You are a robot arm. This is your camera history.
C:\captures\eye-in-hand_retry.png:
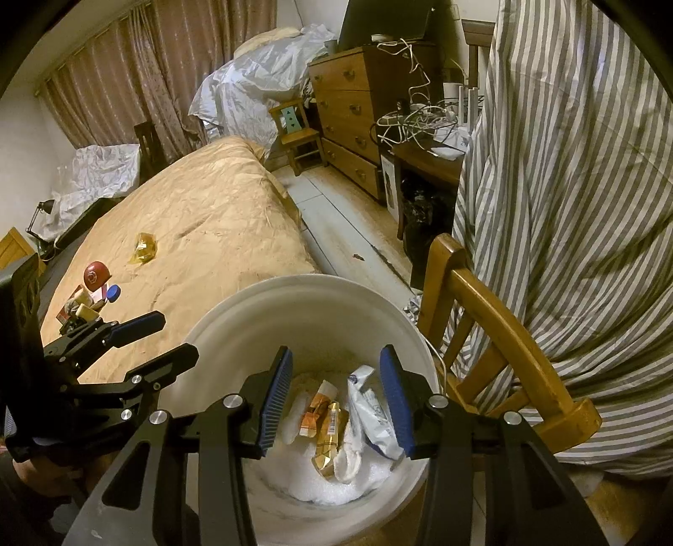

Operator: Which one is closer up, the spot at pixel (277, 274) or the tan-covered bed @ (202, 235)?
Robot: spot at pixel (277, 274)
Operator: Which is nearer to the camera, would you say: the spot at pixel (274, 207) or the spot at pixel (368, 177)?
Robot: spot at pixel (274, 207)
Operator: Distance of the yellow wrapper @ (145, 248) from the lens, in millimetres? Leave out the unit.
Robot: 440
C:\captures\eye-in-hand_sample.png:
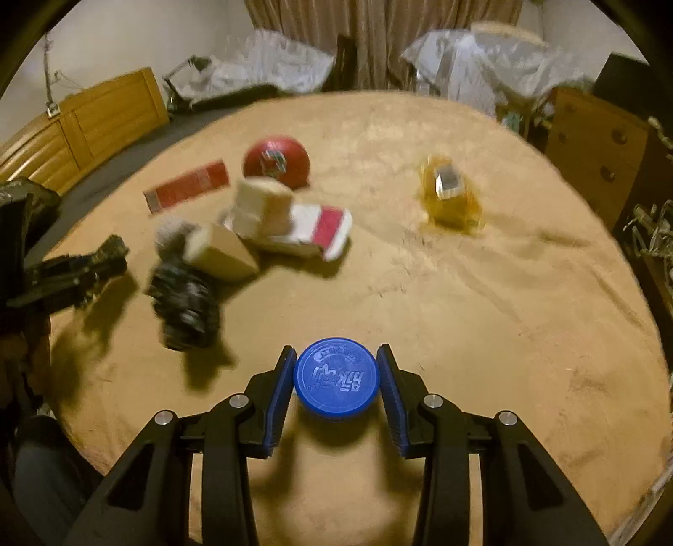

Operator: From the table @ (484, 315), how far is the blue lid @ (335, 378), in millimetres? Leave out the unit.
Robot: 118
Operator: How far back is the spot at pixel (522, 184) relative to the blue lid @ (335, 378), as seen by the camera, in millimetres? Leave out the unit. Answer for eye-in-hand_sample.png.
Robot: 191
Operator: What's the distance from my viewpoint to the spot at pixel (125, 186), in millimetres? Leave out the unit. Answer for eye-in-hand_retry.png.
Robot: 1459
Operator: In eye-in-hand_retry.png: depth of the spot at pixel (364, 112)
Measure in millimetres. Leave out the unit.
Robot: 975
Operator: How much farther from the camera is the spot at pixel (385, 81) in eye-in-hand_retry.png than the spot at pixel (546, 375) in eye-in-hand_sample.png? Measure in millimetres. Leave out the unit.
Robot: 672
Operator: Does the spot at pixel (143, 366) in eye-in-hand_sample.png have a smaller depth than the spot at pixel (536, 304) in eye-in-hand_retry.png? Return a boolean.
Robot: True
